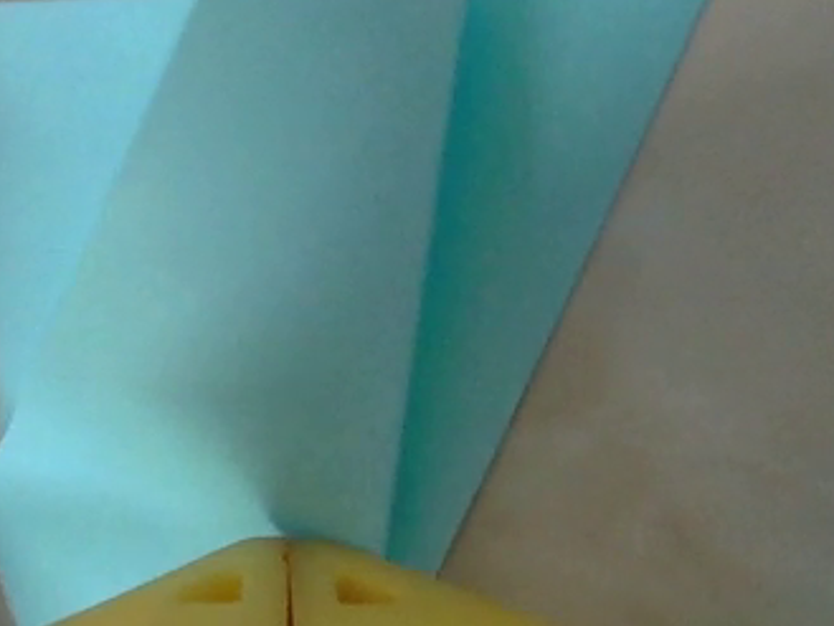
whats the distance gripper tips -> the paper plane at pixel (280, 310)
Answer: 27 mm
